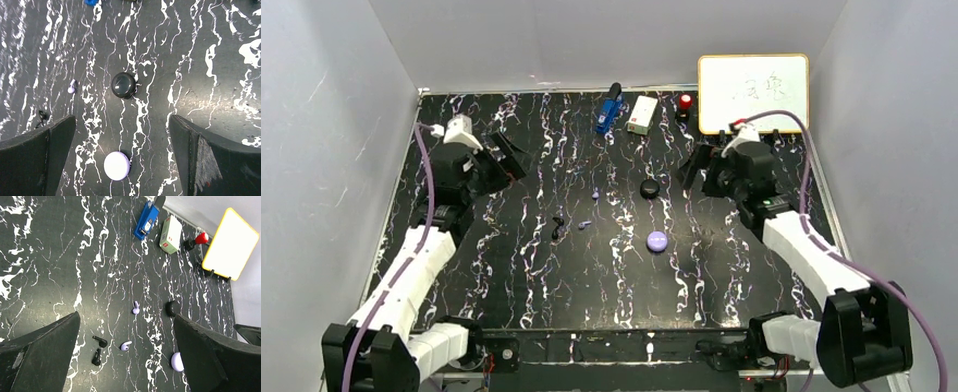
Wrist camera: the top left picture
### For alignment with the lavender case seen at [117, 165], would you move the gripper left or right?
Left

